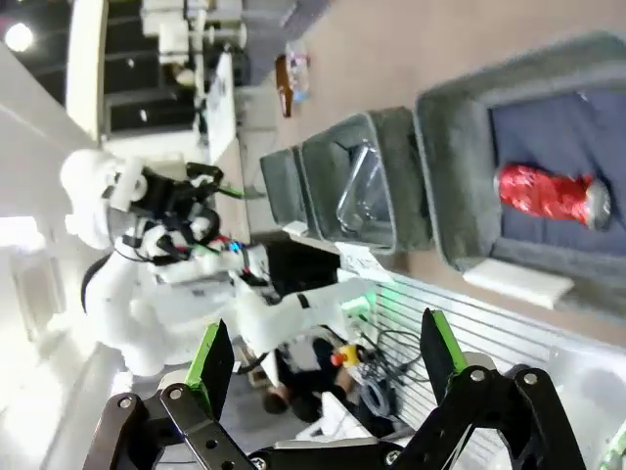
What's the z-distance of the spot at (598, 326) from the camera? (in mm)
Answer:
~295mm.
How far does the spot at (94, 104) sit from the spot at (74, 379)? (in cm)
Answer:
~386cm.
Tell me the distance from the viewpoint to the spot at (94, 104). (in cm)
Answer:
~433cm.
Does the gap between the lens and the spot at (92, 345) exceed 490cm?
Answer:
No.
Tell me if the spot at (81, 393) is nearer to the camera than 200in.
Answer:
Yes.
